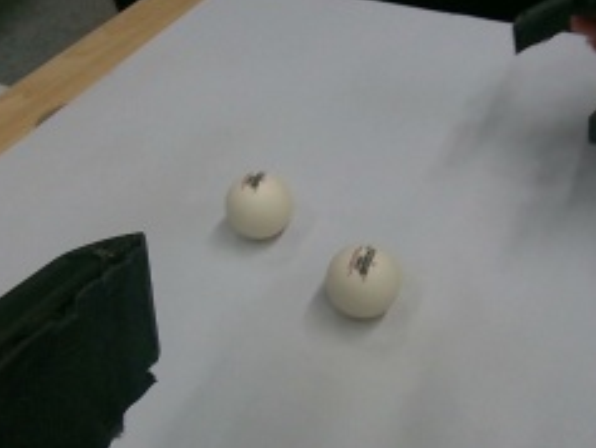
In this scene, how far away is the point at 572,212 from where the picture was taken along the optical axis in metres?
0.332

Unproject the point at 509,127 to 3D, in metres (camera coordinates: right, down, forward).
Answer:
(0.159, -0.073, 0.395)

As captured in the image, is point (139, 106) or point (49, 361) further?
point (139, 106)

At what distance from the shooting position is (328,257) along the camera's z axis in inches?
13.01

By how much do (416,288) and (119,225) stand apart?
0.641 feet

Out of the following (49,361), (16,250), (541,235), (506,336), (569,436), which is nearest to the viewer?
(49,361)

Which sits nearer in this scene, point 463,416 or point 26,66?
point 463,416

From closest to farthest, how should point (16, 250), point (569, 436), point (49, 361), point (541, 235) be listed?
point (49, 361) < point (569, 436) < point (541, 235) < point (16, 250)

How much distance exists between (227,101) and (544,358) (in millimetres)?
311

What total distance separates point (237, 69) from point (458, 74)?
0.626 ft

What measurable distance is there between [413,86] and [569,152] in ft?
0.452

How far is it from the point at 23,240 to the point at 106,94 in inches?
6.33

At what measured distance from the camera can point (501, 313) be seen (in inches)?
11.37

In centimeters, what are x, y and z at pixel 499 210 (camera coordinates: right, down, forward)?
(13.1, -0.9, 34.1)

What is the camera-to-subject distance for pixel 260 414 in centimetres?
26.8

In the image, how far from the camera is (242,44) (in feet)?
1.696

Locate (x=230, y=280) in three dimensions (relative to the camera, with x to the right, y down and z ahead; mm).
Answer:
(-39, 33, 327)

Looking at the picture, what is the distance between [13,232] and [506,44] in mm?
418

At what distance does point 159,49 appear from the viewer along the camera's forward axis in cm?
52.3

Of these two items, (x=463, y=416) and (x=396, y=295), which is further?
(x=396, y=295)

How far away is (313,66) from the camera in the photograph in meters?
0.480

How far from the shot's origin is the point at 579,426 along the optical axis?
0.794 feet

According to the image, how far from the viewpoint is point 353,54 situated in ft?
1.596
